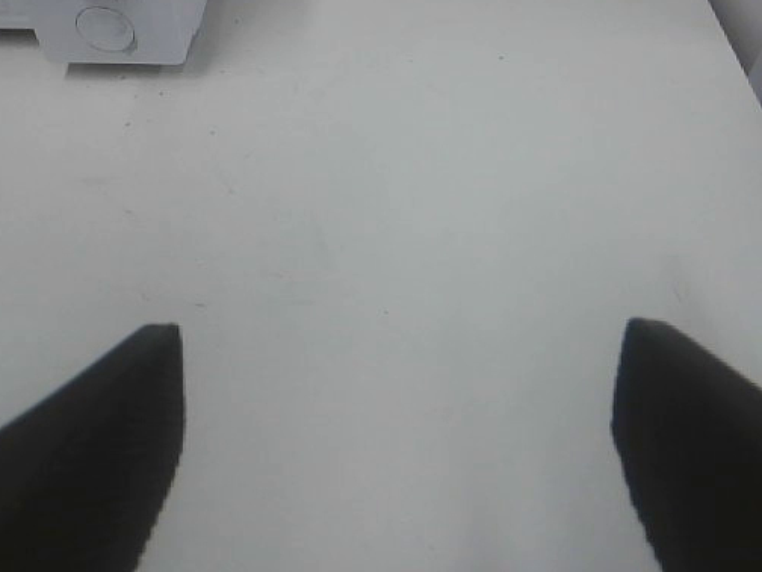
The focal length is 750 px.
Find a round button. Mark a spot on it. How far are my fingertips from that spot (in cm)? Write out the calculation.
Where the fingertips would meet: at (401, 375), depth ≈ 12.0 cm
Round button: at (106, 27), depth ≈ 48.9 cm
Forward = object depth - fingertip depth = 48.9 - 12.0 = 36.9 cm
Right of the fingertips ≈ -18.9 cm
Down from the fingertips ≈ -12.8 cm
Straight-line distance = √(forward² + right² + down²) = √(36.9² + (-18.9)² + (-12.8)²) = 43.4 cm
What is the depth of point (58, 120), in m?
0.498
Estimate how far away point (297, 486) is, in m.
0.342
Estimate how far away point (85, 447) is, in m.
0.085
